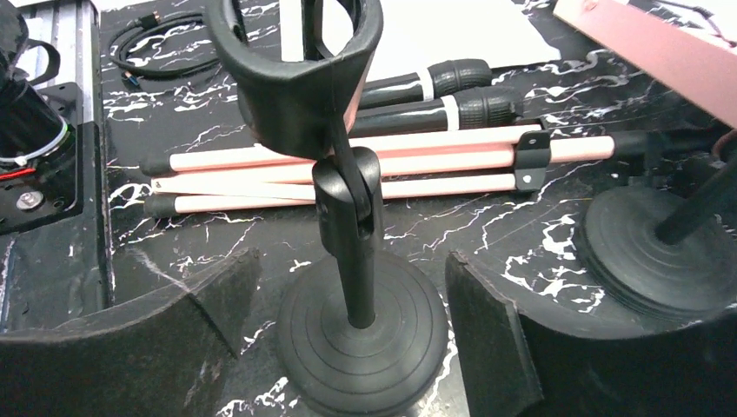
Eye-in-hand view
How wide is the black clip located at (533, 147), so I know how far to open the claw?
0.029 m
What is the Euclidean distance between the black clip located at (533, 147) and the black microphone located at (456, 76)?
0.111 m
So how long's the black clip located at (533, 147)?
0.049 m
